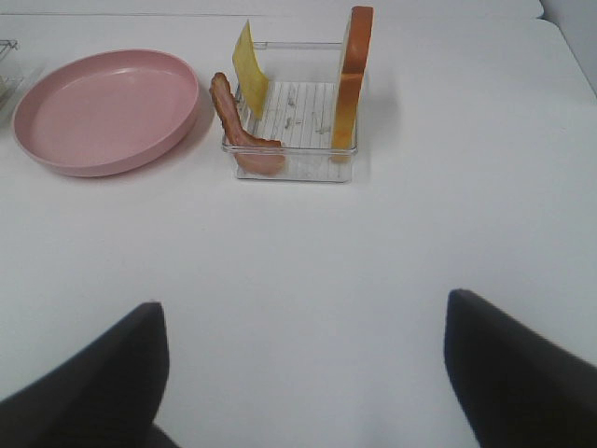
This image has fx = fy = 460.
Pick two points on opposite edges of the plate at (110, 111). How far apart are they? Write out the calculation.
Actual size ≈ 20.0 cm
Edges: (19, 143), (197, 83)
Size in the image = sqrt((197 - 19)^2 + (143 - 83)^2) = 188 px
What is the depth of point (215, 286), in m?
0.403
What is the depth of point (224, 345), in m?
0.368
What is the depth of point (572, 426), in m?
0.070
